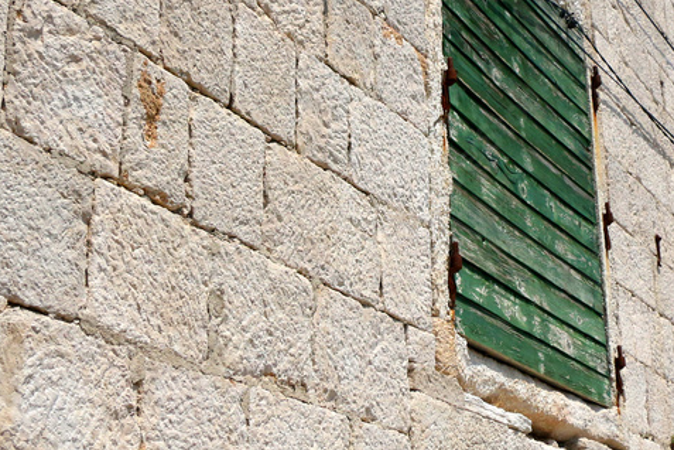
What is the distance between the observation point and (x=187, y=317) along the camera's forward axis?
2.33 metres

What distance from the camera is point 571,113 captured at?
470cm

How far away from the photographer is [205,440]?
231 cm

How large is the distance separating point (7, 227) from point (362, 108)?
1.33 m

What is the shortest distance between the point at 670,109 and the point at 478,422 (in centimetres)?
312

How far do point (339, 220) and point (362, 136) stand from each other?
0.29m

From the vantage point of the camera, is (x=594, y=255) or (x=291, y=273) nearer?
(x=291, y=273)

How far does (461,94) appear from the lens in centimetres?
380

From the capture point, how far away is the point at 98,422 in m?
2.08

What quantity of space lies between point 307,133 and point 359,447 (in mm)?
777

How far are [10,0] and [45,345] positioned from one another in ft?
2.09

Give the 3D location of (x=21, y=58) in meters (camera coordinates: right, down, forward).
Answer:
(-0.58, -0.31, 2.08)

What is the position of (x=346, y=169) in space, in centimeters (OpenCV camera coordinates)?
(3, -15, 297)

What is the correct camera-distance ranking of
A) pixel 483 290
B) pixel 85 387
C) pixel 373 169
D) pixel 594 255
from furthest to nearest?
1. pixel 594 255
2. pixel 483 290
3. pixel 373 169
4. pixel 85 387

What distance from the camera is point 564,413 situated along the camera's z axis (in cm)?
389

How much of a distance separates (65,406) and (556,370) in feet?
7.68

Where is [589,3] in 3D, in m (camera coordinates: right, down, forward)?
(1.15, -1.00, 5.17)

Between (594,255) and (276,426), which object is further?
(594,255)

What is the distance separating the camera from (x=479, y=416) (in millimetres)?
3362

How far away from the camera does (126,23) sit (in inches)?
91.9

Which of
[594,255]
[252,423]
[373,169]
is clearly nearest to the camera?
[252,423]

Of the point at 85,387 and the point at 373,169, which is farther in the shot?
the point at 373,169

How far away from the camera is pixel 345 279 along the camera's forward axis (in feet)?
9.40
